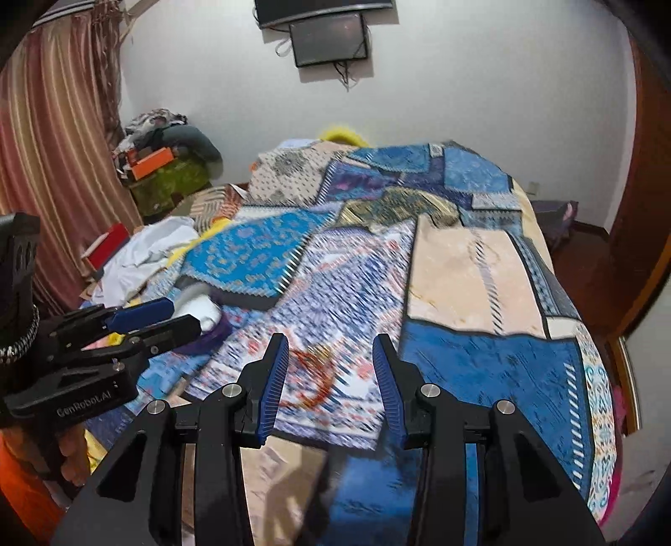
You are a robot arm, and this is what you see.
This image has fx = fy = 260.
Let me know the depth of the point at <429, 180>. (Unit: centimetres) Approx. 62.9 cm
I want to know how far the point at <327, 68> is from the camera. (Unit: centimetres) Approx. 108.6 cm
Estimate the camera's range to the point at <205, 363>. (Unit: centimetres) Approx. 22.4 cm
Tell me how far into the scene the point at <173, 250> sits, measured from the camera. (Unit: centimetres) Approx. 76.9 cm
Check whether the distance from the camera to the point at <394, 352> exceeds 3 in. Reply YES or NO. YES
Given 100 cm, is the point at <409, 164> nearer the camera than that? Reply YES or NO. YES
